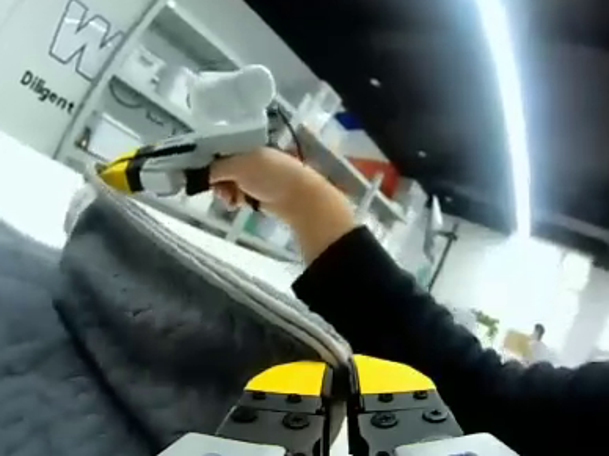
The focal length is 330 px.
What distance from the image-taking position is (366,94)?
11.433 ft

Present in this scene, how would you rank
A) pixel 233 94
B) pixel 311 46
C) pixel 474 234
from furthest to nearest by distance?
pixel 474 234
pixel 311 46
pixel 233 94

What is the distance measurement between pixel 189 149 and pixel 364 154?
4.188 metres

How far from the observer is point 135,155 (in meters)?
0.310

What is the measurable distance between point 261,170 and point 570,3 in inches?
94.89

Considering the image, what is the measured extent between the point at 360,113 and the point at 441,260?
2.461m

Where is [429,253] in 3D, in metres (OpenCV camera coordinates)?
(0.748, 0.157, 1.910)

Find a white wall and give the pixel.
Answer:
(30, 8)

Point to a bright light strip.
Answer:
(485,24)

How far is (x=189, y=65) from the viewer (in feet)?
7.720

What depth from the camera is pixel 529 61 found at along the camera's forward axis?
6.380ft

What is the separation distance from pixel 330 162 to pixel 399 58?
122.8 centimetres

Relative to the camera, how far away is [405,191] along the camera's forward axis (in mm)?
4601

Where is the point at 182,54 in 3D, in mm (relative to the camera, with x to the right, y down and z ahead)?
(-1011, -1377, 2298)

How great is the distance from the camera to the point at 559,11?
136.3 centimetres

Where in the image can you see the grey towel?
[14,353]

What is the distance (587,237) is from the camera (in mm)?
3595

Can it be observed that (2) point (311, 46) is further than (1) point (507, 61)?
Yes

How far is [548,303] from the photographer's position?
12.176 ft

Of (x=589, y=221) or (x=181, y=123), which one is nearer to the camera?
(x=181, y=123)
